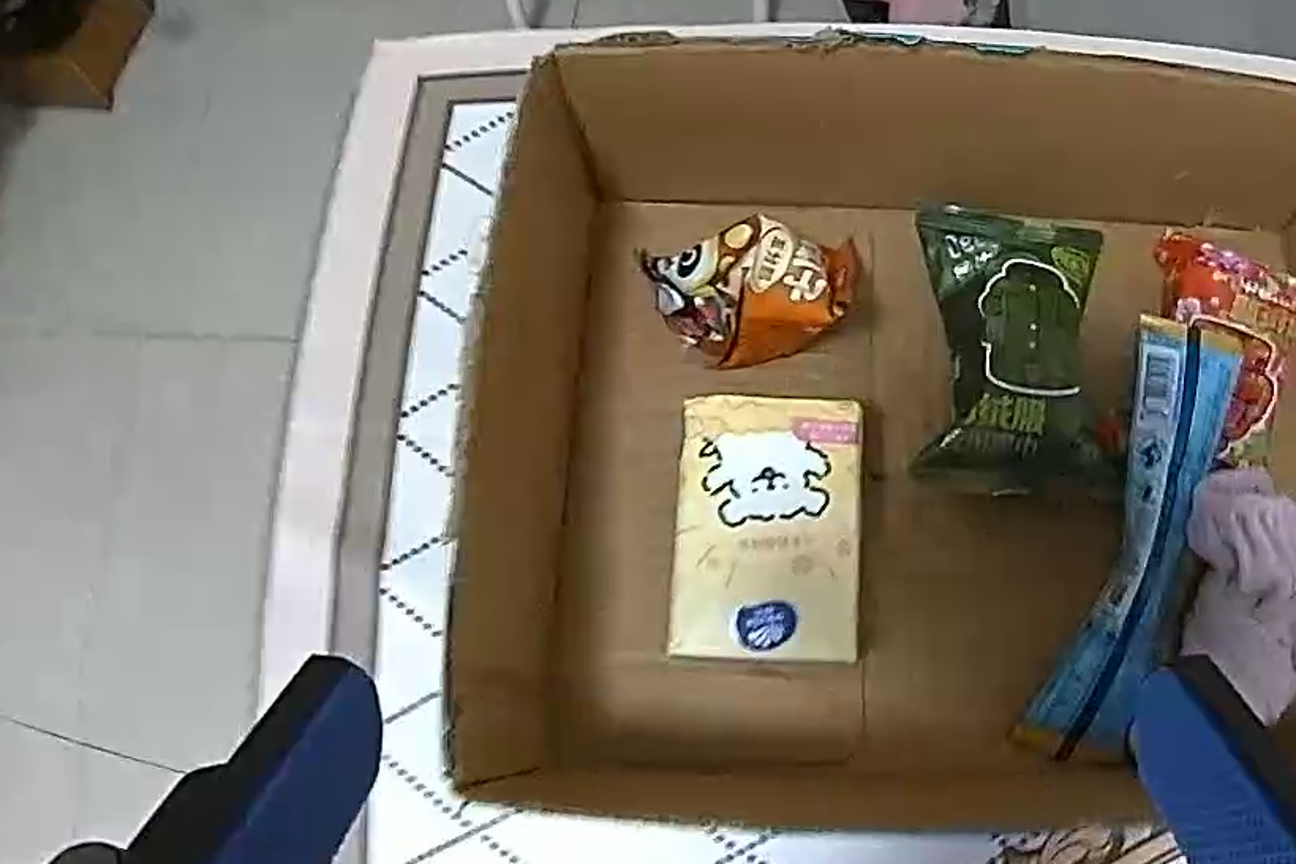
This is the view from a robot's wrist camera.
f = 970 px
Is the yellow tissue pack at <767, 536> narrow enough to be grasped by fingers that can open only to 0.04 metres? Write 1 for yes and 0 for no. 0
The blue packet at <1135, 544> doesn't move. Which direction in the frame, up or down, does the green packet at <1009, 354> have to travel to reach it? Down
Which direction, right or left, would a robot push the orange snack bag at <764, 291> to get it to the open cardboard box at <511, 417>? Left
